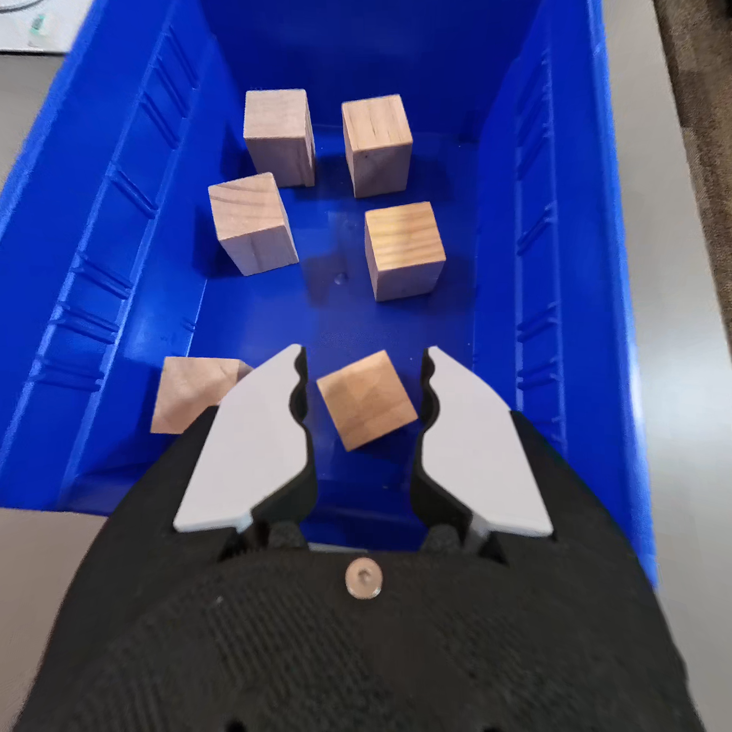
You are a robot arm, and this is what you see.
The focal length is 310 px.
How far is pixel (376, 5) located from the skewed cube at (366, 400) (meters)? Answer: It comes to 0.224 m.
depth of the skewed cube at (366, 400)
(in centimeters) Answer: It's 15.2 cm away.
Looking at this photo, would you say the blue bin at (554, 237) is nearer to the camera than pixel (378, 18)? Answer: Yes.
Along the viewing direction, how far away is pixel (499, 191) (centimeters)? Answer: Its depth is about 19.0 cm.
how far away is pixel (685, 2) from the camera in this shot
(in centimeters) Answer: I'd estimate 128.4 cm.
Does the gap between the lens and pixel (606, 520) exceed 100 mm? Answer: No.
